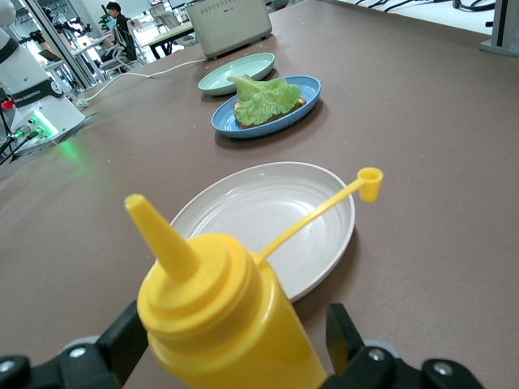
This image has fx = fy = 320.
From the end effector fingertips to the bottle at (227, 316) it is 0.083 metres.
